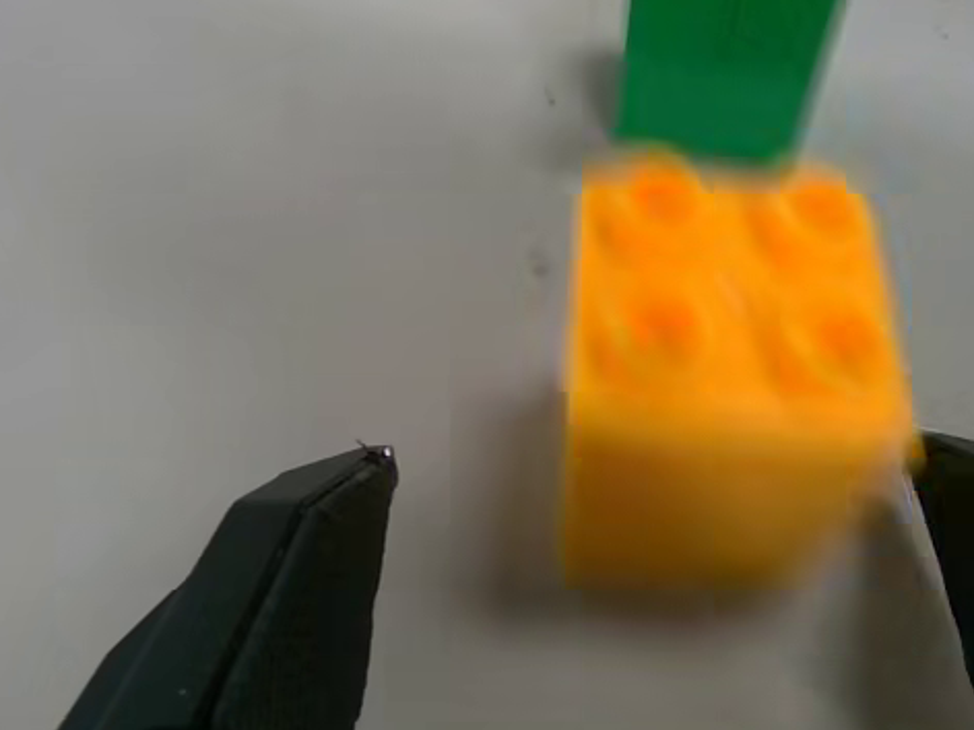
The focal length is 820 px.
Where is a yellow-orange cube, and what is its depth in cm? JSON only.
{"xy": [739, 405], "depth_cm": 7.9}
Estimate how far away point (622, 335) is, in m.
0.08
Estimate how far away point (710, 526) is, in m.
0.09
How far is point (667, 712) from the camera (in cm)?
9.6
